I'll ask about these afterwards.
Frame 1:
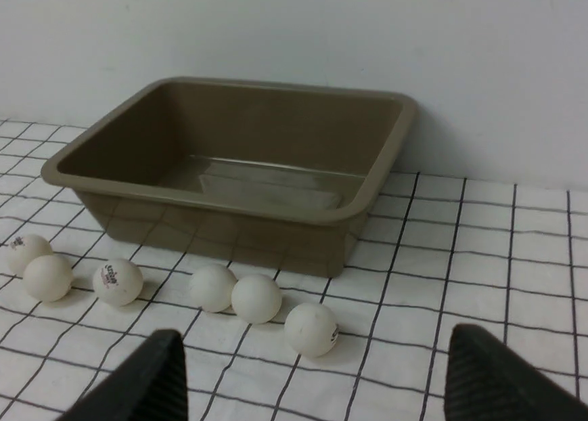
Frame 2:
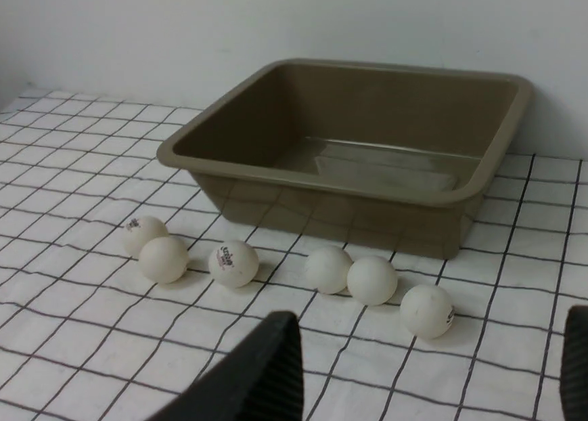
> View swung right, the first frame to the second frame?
No.
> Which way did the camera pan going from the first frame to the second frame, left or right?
Left.
